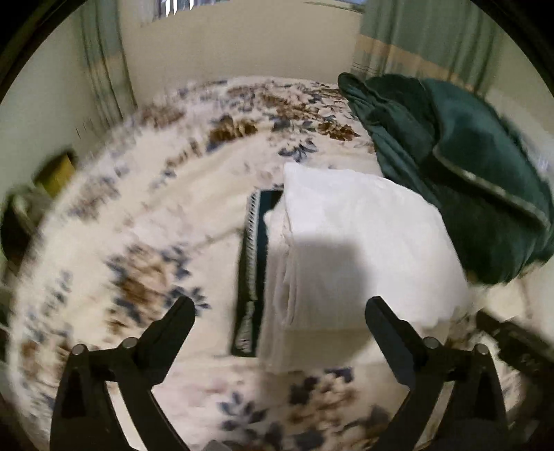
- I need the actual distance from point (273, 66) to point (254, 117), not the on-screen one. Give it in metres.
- Roughly 0.640 metres
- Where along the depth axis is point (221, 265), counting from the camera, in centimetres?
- Roughly 25.3 centimetres
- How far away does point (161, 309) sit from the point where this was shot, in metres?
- Roughly 0.214 metres
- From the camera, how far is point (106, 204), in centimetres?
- Roughly 29.9 centimetres
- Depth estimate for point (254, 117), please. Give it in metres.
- Roughly 0.462 metres
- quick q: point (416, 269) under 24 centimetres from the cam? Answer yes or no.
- Yes
